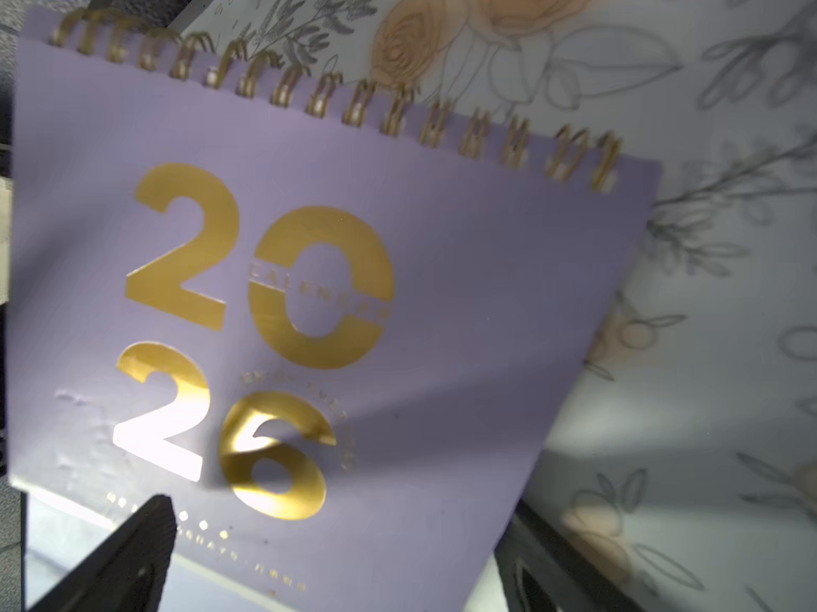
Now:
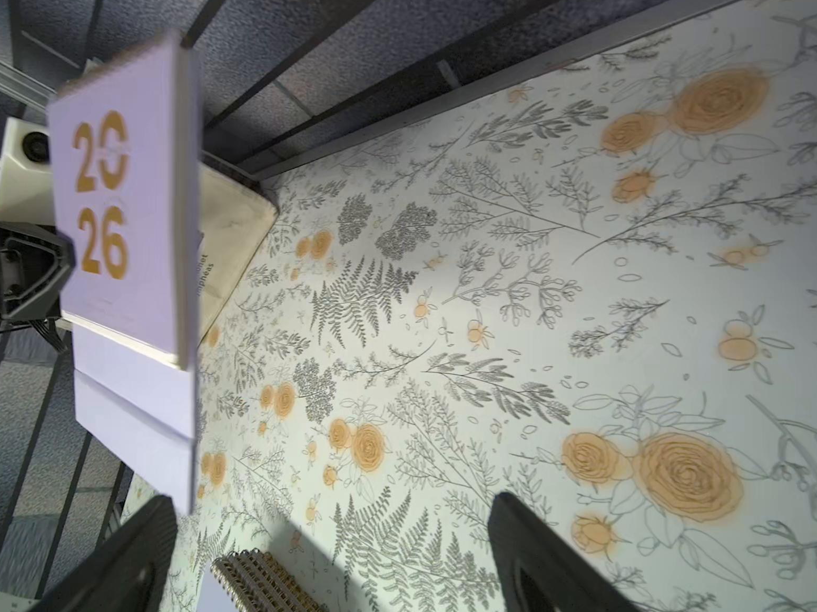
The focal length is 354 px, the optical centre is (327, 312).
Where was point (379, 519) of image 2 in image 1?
out of view
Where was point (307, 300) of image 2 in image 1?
hidden
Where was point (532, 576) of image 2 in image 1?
on the gripper
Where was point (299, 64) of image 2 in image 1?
out of view
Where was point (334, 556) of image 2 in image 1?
out of view
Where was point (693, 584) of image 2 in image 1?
out of view
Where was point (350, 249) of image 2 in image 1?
hidden
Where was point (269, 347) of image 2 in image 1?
hidden
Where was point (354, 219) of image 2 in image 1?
hidden
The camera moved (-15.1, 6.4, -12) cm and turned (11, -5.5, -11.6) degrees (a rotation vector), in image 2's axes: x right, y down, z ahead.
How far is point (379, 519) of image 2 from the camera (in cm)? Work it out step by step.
Match in image 1: out of view, so can't triangulate
Depth by eye ≈ 30.8 cm
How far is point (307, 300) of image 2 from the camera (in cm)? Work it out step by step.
Match in image 1: hidden, so can't triangulate
Depth by eye ≈ 46.4 cm
